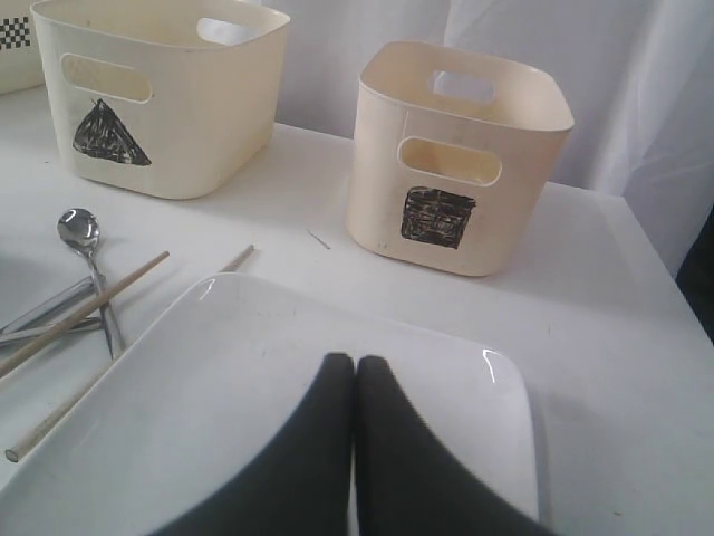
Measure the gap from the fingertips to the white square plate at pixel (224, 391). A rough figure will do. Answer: 0.23 m
